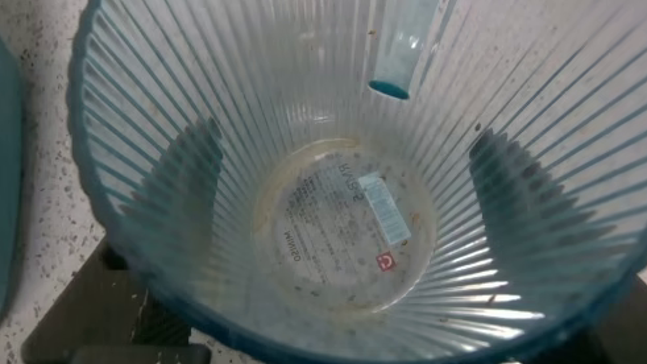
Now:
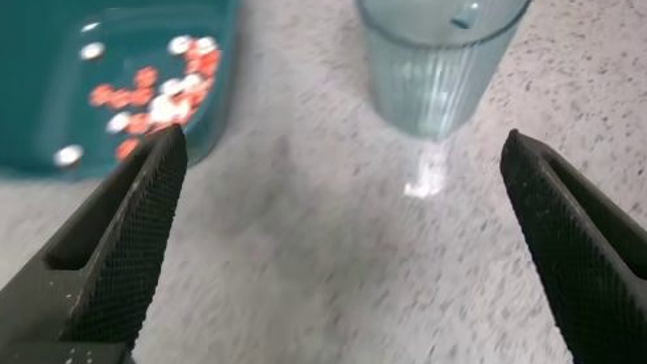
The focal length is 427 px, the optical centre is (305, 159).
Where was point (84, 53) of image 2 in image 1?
out of view
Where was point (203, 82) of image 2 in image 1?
out of view
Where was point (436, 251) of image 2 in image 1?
out of view
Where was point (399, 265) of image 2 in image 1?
out of view
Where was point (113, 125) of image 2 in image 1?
out of view
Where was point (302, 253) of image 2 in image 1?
out of view
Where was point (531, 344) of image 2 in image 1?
out of view
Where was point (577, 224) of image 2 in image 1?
on the gripper
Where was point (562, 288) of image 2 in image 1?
on the gripper
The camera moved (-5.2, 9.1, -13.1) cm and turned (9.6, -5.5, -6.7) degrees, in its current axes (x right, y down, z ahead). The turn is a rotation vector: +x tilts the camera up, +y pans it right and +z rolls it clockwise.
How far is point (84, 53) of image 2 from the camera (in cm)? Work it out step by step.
Match in image 1: out of view, so can't triangulate
Estimated depth ≈ 36.6 cm
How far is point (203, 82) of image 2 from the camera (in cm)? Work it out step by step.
Match in image 1: out of view, so can't triangulate
Estimated depth ≈ 33.3 cm
